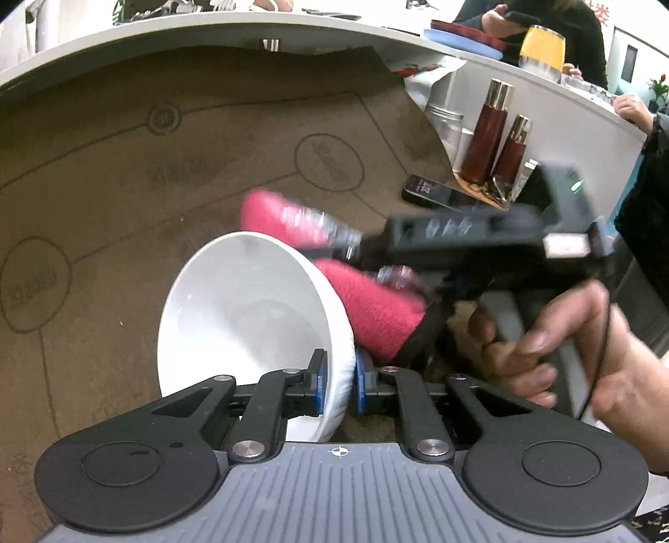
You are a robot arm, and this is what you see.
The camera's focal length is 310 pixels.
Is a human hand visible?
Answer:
Yes, on the right
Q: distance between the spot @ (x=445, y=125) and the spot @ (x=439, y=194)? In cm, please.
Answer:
13.9
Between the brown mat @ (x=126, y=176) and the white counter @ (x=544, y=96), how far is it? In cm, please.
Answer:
62.2
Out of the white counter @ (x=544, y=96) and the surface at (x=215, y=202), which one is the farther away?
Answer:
white counter @ (x=544, y=96)
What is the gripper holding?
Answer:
A white bowl
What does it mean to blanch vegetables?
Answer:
Boil briefly, then cool in ice water
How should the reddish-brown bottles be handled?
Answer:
Keep them upright and grip them gently around the body so they don't tip over.
